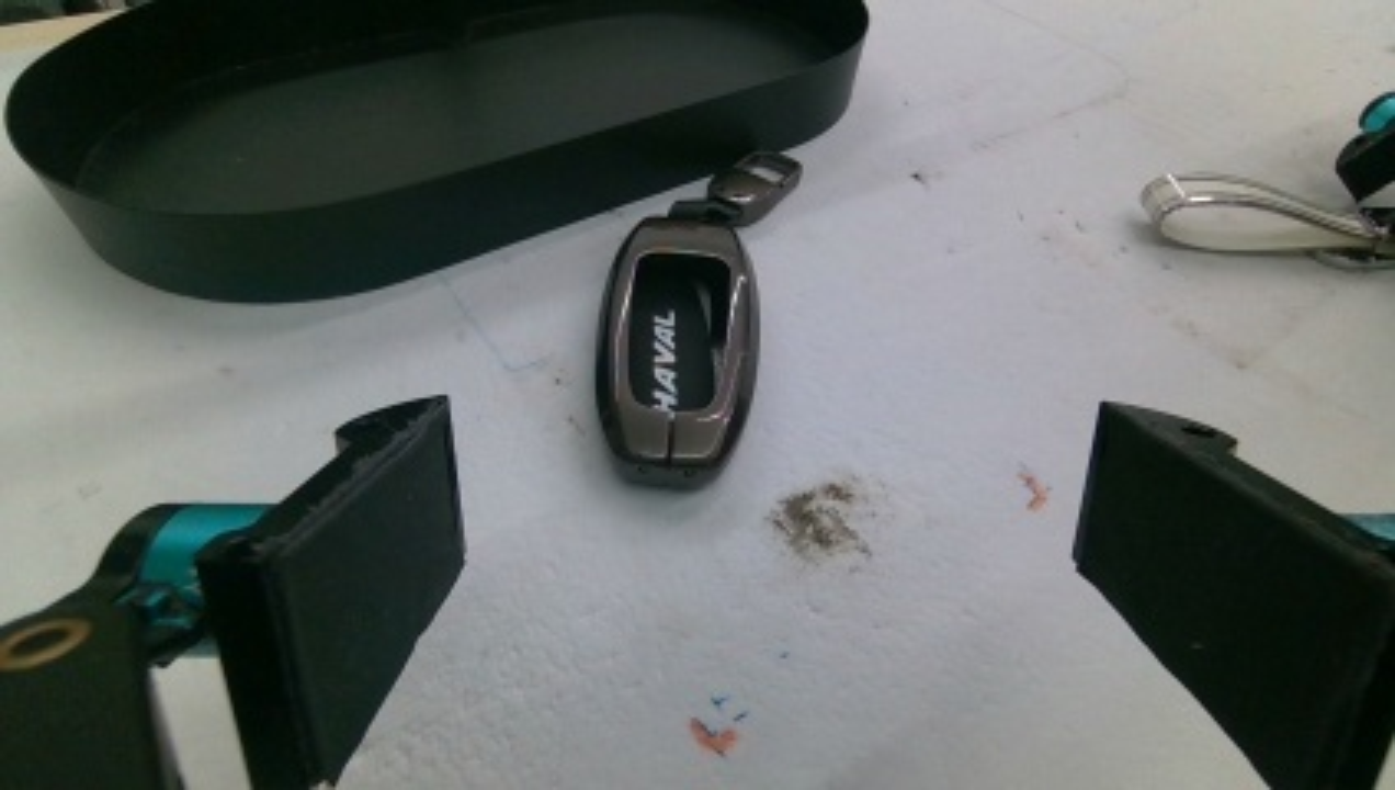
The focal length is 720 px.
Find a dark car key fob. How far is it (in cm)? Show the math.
Pixel: (679, 307)
Endpoints: (608, 296), (759, 329)
Size in the image = √((759 - 608)² + (329 - 296)²) = 155 px
True size ≈ 4.1 cm
Distance from the camera = focal length · true size / size in the image = 720 · 4.1 / 155 = 19.0 cm
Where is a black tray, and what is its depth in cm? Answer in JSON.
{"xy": [284, 149], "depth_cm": 24.9}
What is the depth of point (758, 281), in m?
0.221
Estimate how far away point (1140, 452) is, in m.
0.085
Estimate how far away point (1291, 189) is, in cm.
27.9
